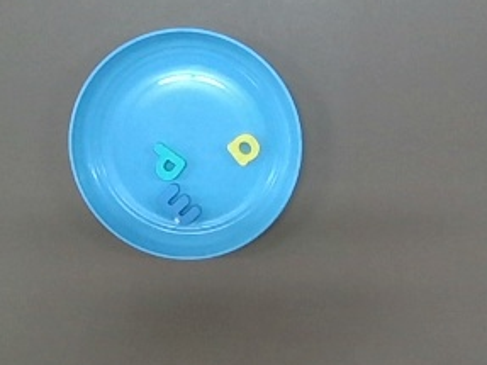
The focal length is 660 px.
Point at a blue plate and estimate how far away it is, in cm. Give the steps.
Location: (184, 126)
Edge pixels: (70, 144), (301, 144)
Apparent size = 301 − 70 = 231 px
Real size ≈ 19.5 cm
Depth = focal length × real size / apparent size = 660 × 19.5 / 231 = 55.7 cm
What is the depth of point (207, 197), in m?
0.58
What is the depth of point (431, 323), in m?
0.61
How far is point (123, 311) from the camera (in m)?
0.61
